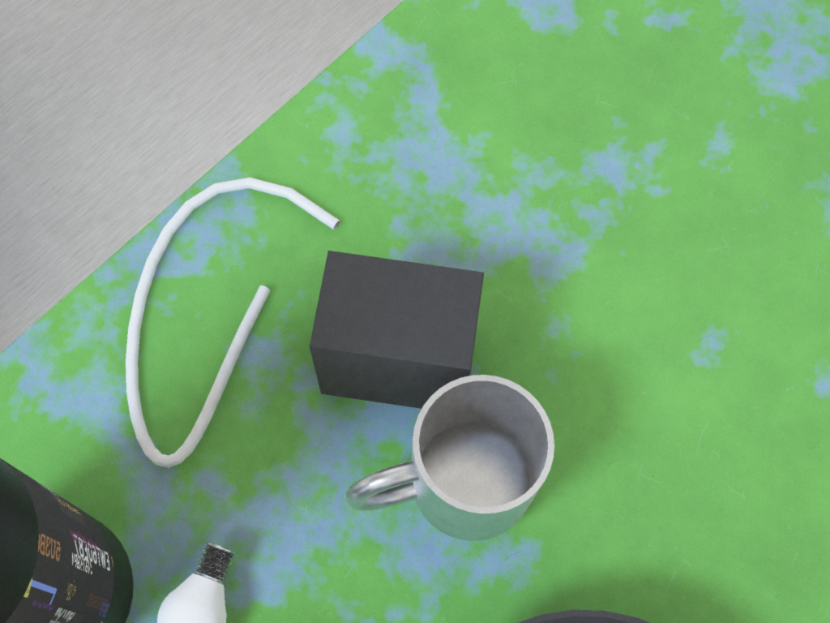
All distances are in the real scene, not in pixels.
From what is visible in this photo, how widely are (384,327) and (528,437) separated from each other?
3.88 inches

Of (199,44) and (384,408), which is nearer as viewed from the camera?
(384,408)

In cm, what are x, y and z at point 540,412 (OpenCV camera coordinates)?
(6.0, 4.9, 50.2)

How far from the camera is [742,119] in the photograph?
0.658m

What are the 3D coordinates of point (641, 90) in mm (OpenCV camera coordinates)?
(144, -141, 665)

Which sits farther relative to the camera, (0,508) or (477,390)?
(477,390)

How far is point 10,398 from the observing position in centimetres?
58.7

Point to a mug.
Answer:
[468, 460]

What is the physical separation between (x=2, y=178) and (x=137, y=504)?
45.21 inches

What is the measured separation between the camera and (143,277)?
1.993 feet

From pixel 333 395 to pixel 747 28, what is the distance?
364mm

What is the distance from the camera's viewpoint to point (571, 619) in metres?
0.500

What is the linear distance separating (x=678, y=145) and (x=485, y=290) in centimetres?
15.7

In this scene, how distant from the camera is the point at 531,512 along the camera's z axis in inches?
22.36

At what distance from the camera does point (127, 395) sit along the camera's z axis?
1.913 feet

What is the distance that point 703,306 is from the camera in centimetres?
61.2

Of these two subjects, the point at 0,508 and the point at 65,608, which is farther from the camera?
the point at 65,608

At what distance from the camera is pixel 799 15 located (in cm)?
68.7
